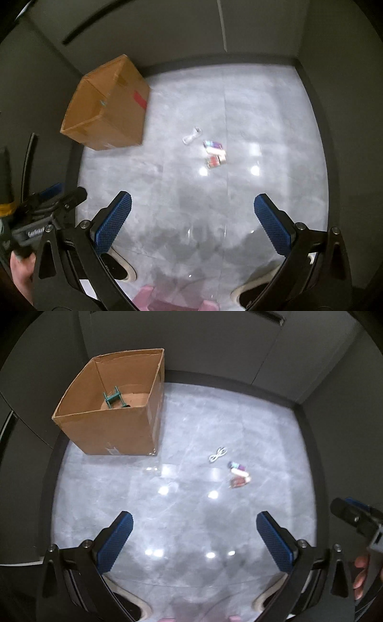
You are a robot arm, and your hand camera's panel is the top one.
In camera coordinates, the small purple-capped tube @ column 213, row 144 has a depth of 46.1cm.
Weighing the spot at pixel column 97, row 153 against the open cardboard box @ column 112, row 119 for camera distance, the nearer is the open cardboard box @ column 112, row 119.
Between the spot at pixel column 155, row 80 and the open cardboard box @ column 112, row 119, the distance is 33.1cm.
Looking at the spot at pixel column 155, row 80 and the spot at pixel column 139, row 191, the one further back is the spot at pixel column 155, row 80.
The picture puts the reddish packet @ column 214, row 162 at a depth of 43.5cm.
Of the spot at pixel column 251, row 236 and the spot at pixel column 70, row 95, the lower depth value goes to the spot at pixel column 251, row 236.
